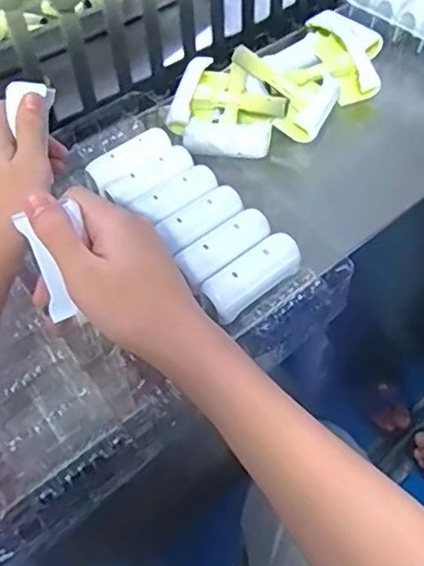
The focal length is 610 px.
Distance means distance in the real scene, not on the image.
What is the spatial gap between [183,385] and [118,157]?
22.3cm

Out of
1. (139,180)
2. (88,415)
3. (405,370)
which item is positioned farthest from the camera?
(405,370)

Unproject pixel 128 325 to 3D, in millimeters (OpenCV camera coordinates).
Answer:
(-46, 23, 344)

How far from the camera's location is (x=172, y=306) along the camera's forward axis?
34.4cm

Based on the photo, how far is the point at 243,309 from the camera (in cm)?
42.3

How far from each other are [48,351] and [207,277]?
0.379ft

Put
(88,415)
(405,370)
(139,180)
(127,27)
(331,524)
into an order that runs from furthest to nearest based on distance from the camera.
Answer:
(405,370)
(127,27)
(139,180)
(88,415)
(331,524)

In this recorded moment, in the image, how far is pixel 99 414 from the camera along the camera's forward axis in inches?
15.36

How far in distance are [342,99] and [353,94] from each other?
0.48 inches

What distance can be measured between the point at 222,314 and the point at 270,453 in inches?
4.33

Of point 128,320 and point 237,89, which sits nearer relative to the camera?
point 128,320

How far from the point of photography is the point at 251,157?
1.720 ft

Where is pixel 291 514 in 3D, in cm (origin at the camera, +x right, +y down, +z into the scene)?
(4.1, 11.6, 32.4)

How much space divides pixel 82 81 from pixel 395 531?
413 millimetres

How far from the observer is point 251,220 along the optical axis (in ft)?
1.457

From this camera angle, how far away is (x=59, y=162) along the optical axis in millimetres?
486

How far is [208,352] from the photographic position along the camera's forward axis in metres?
0.342

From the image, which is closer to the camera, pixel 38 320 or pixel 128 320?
pixel 128 320

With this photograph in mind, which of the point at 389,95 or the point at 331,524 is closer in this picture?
the point at 331,524

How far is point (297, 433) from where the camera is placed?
339 millimetres

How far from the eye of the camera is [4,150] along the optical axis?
0.410 meters

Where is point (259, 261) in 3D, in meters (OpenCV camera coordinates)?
(0.033, -0.016, 0.422)

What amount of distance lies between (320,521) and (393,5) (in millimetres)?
503
